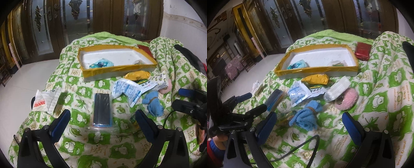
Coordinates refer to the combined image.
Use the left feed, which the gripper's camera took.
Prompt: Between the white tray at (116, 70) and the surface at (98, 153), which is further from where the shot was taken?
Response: the white tray at (116, 70)

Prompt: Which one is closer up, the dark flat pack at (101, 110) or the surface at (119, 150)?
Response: the surface at (119, 150)

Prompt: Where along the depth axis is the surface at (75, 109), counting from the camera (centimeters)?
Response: 17.0 cm

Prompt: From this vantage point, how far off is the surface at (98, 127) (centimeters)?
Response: 14.1 cm

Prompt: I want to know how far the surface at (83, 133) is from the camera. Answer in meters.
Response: 0.132 m

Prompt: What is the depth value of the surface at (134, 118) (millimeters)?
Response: 151 mm

